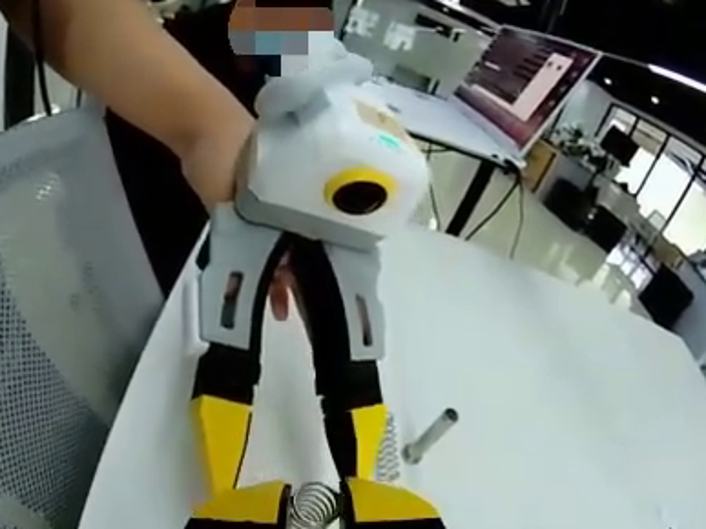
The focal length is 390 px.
Operator: Identify the one closer to the camera: pixel (453, 223) or pixel (26, 281).
Robot: pixel (26, 281)
Operator: Work out how far pixel (239, 508) is from the camera's viewpoint. A rough figure will do.
Robot: 8 cm
Operator: What's the 3D distance pixel (104, 228) to pixel (453, 223)? A rough figure will do.
Robot: 76 cm
Operator: Depth-wise, which is further back, pixel (31, 292) or pixel (104, 228)?
Robot: pixel (104, 228)
Operator: distance from camera to pixel (126, 26)? A rough figure will do.
Robot: 18 cm
